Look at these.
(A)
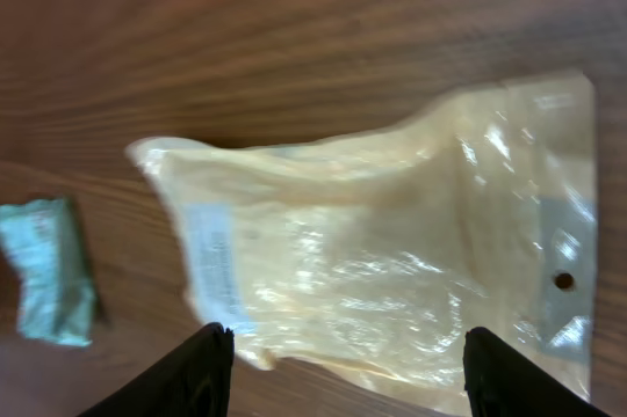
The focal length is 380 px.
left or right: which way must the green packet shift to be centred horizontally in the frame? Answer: right
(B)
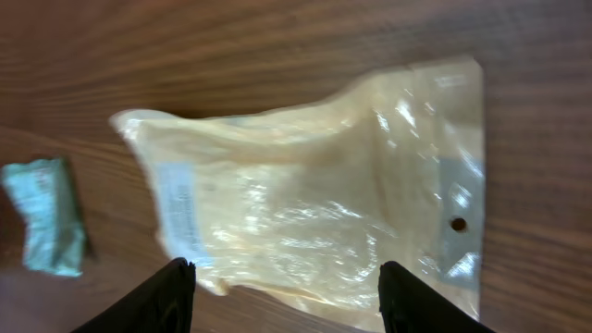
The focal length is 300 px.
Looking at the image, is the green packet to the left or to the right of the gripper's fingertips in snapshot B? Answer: left
